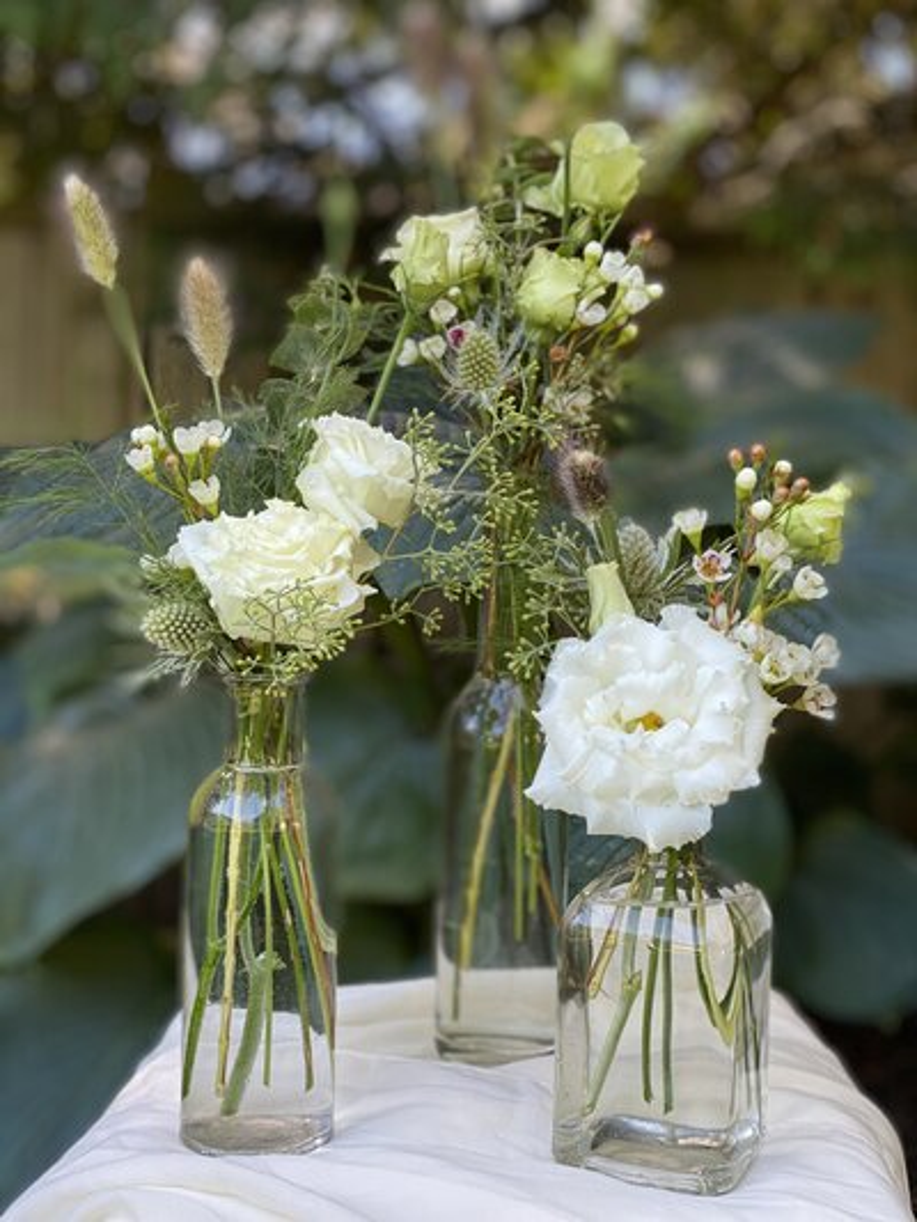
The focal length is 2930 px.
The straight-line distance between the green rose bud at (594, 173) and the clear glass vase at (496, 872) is 0.281 metres.
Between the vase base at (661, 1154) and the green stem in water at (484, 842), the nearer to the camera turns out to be the vase base.
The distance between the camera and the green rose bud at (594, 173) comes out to 1.096 metres.
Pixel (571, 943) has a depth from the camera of 1.003 metres.
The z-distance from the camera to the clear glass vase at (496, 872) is 1.172 metres.
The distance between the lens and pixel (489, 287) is 1.106 metres.
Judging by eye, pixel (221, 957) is 1.018 metres from the camera.
